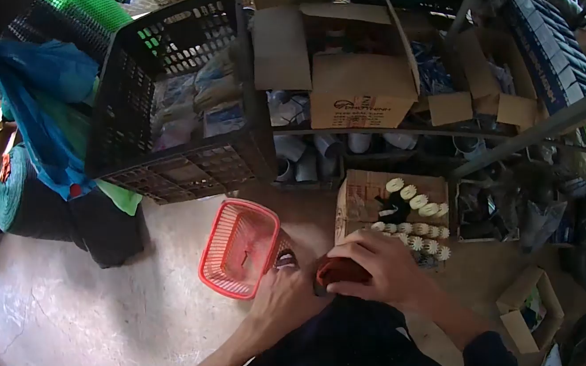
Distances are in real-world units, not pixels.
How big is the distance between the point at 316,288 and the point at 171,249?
1.368 m

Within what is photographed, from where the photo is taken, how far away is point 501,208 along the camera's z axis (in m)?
1.119

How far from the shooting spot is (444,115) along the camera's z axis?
59.1 centimetres

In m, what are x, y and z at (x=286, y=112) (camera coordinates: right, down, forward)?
(-0.018, -0.202, 0.764)

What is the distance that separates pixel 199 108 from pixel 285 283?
1.693 feet

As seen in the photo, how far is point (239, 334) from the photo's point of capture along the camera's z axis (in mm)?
318

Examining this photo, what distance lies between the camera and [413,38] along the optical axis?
26.98 inches

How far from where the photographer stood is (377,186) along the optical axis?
3.675ft

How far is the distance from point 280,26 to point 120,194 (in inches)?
21.27

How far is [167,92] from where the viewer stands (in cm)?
70.0

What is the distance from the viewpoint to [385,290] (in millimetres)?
322

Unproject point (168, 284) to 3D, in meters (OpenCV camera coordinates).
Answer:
(-0.740, 0.602, 1.422)

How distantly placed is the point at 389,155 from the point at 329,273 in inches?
36.05

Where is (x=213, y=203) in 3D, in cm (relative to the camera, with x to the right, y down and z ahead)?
(-44.1, 11.5, 147.0)

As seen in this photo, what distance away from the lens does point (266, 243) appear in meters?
1.445

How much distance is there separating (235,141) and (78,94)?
35.2 cm

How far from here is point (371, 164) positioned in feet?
3.733

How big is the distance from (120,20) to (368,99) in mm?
1516
